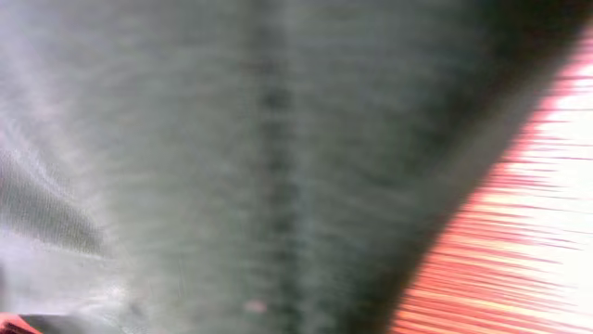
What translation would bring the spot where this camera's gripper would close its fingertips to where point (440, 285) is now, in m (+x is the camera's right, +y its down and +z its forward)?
(0.038, -0.004, -0.017)

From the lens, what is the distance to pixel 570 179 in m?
0.053

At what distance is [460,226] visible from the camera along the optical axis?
0.218 feet

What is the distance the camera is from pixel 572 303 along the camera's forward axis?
0.066 meters

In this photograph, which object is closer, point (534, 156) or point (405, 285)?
point (534, 156)

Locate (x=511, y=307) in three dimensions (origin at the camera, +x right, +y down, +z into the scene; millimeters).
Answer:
(54, 35, 73)

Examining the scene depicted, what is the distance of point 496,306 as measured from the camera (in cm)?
7.5

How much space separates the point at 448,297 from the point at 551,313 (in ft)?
0.070

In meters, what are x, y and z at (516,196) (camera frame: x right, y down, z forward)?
(0.044, 0.006, 0.058)

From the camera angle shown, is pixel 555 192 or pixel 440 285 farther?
pixel 440 285

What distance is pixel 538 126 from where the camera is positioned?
5.1 centimetres

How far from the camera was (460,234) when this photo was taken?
6.7cm

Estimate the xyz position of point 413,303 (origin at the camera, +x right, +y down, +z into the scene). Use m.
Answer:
(0.034, 0.039, 0.084)

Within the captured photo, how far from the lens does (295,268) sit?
3.62 inches

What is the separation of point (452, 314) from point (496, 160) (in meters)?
0.049

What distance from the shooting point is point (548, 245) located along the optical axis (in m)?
0.061

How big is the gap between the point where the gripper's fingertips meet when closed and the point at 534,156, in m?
0.070

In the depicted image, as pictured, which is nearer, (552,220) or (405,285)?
(552,220)

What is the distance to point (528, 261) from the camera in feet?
0.213

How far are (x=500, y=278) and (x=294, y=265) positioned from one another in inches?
2.09
